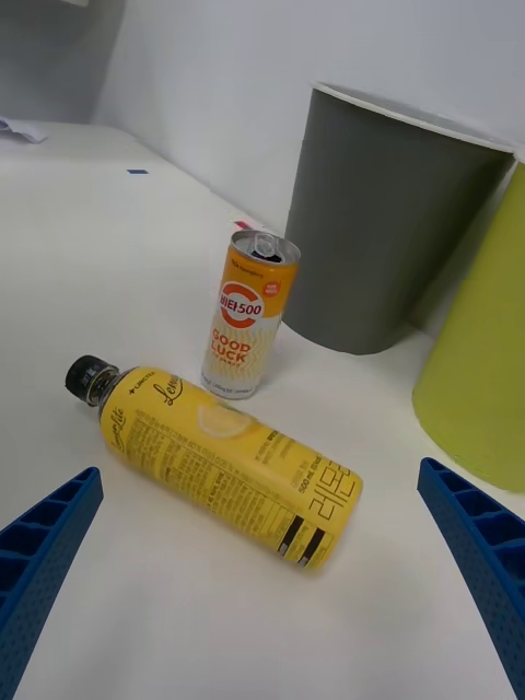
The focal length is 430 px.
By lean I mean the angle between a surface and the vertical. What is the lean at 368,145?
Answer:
9°.
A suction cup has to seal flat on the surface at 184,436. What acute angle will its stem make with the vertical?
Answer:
40°.
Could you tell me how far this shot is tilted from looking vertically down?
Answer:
54°.
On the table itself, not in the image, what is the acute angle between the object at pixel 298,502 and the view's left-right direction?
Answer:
27°.
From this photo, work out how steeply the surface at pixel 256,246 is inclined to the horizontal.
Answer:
6°.
